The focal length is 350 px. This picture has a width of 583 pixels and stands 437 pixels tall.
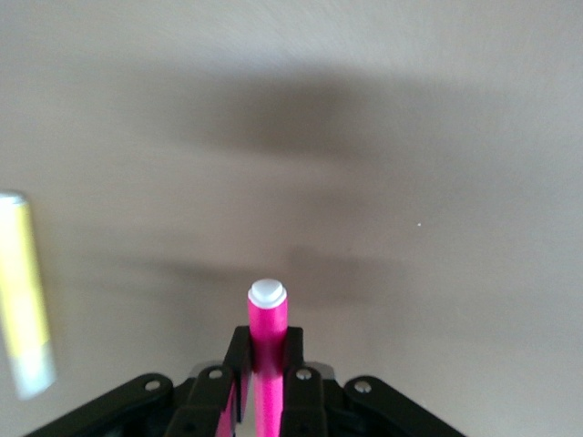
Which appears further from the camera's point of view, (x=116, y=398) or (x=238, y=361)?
(x=238, y=361)

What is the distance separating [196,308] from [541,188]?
0.200 m

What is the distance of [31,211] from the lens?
0.617ft

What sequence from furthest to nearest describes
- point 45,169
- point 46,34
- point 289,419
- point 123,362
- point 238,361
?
point 123,362
point 45,169
point 46,34
point 238,361
point 289,419

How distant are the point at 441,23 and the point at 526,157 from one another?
7.7 cm

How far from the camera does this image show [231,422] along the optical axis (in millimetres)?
114

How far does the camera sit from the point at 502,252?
0.192 meters

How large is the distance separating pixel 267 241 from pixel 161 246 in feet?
0.193

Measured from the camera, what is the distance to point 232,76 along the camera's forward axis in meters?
0.160

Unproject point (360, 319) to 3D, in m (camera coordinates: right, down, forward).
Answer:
(0.040, 0.060, 0.212)

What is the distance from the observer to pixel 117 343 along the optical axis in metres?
0.224

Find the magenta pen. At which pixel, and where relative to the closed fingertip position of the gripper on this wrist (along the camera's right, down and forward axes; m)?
(268, 332), offset (0.001, -0.015, -0.023)

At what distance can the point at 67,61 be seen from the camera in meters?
0.159

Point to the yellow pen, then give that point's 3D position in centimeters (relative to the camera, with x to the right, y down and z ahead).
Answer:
(24,291), at (-15.3, 4.1, 19.8)

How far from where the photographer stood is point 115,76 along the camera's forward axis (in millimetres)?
161

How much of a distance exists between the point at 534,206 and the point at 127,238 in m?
0.218

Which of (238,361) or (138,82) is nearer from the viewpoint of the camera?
(238,361)

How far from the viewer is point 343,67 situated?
157 mm

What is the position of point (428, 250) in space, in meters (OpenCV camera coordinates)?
(0.074, 0.017, 0.193)
